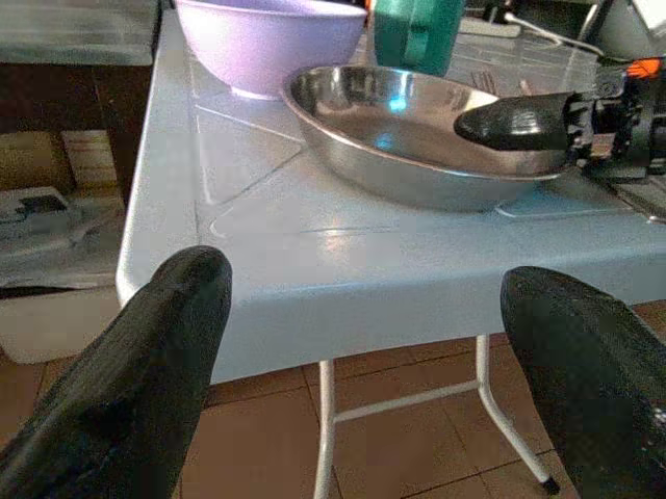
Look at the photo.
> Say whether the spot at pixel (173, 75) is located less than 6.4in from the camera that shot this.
no
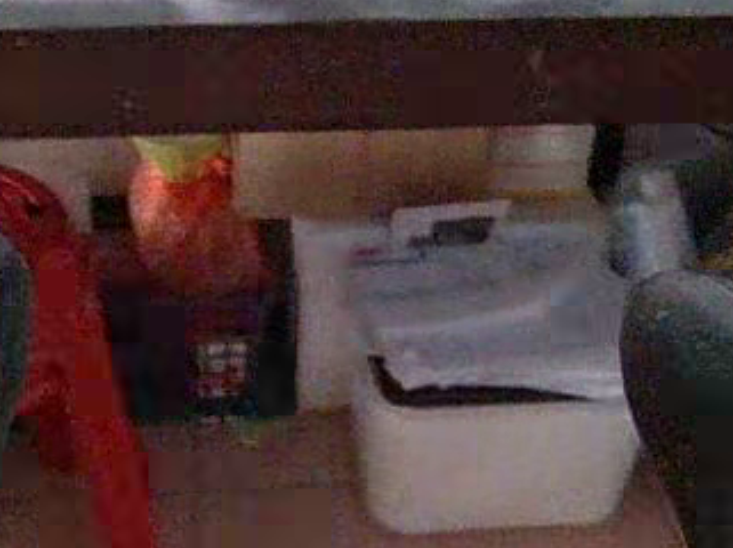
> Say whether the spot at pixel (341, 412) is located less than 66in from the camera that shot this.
yes
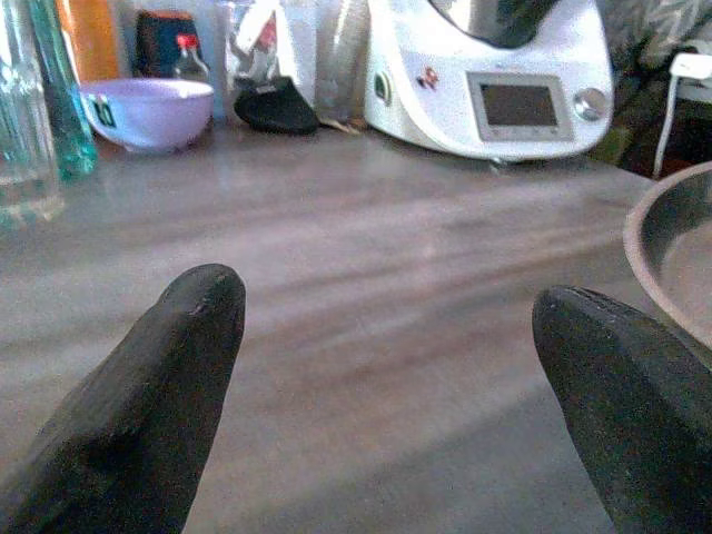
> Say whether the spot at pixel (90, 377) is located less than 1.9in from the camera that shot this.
no
